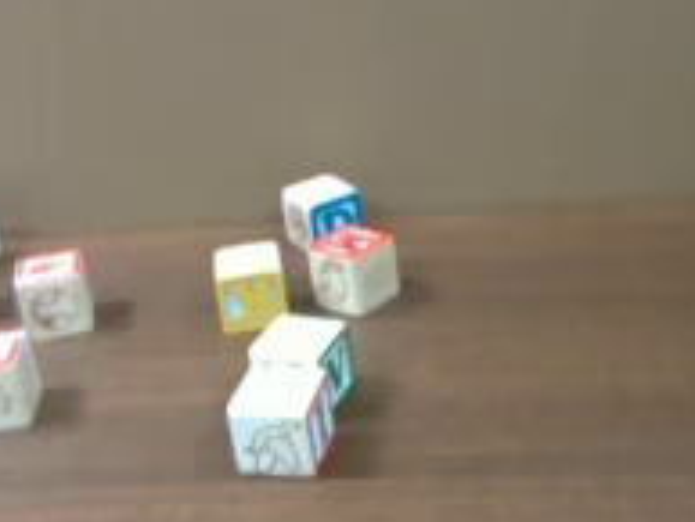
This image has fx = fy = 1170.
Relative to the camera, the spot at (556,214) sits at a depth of 613 millimetres.
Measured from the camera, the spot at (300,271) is 589 millimetres away.
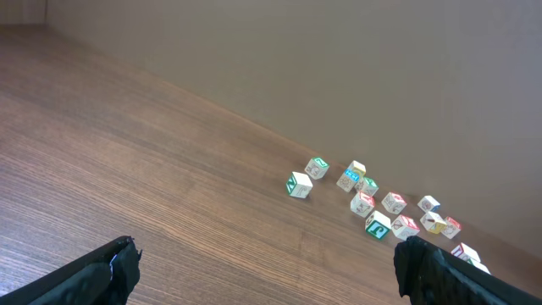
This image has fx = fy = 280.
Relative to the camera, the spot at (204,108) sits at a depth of 576 millimetres.
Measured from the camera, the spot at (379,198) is 585 millimetres away.
